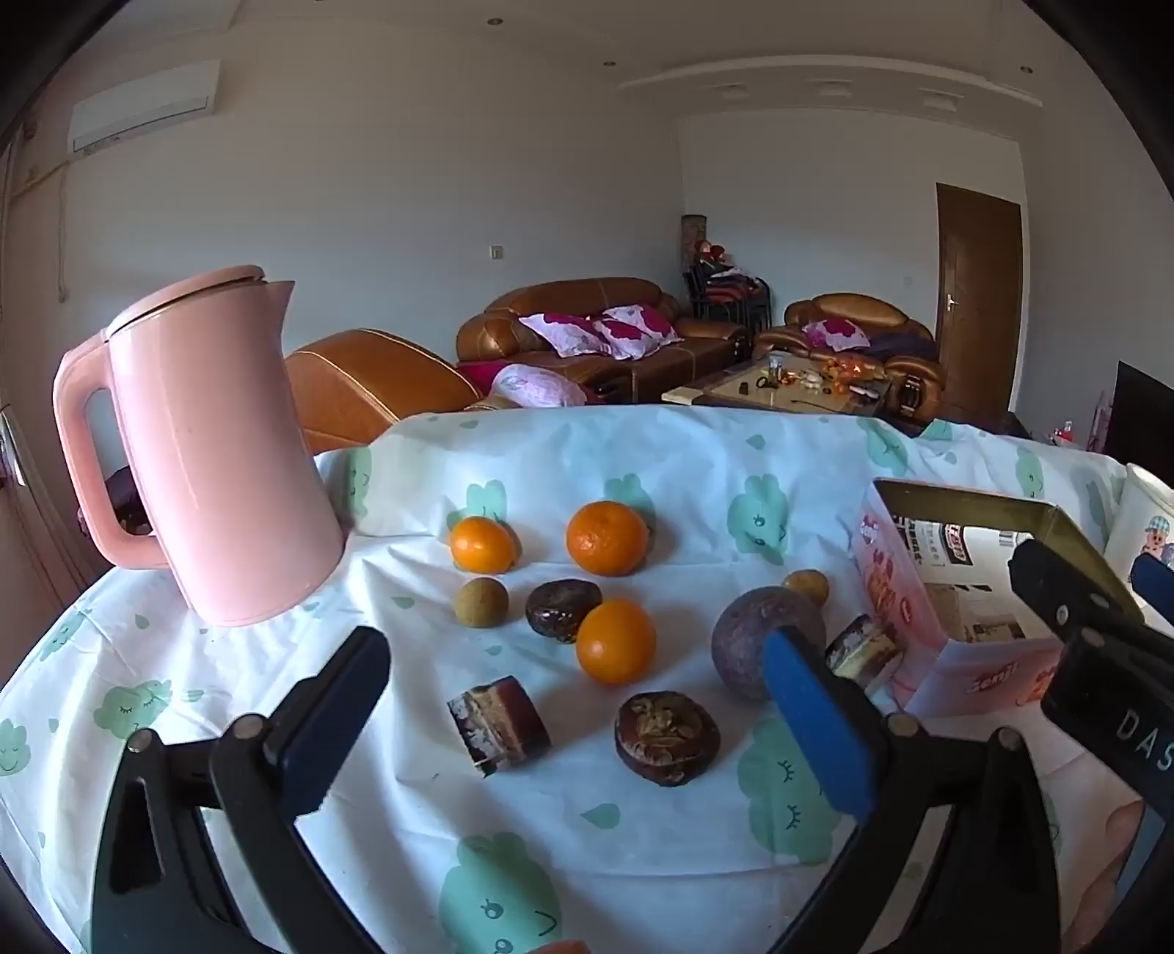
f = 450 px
Prompt: Camera stays still; the pink kettle moves. Right or left to be horizontally centred?
Response: Right.

Prompt: Pretend the robot grabs the small brown fruit @ 481,601 and brings it to the round nut-topped pastry. Does the gripper carry it left or right in the frame?
Response: Right.

Prompt: To move the round purple fruit @ 748,638 onto the spot where the small brown fruit @ 481,601 is, which way and how far in camera left/right, up/down and forward/back? Round it.
Response: Left: 12 cm / up: 0 cm / forward: 6 cm.

Prompt: Looking at this image, is the small brown fruit @ 481,601 too wide for a gripper whose fingers open to 7.1 cm?
Response: No.

Prompt: Which way along the image's horizontal axis does the pink kettle need to go to meet the cloth @ 660,470? Reply with left or right.
Response: Right.

Prompt: With respect to the picture, does the tin @ 891,595 head down or up to reach the pink kettle?
Response: Up.

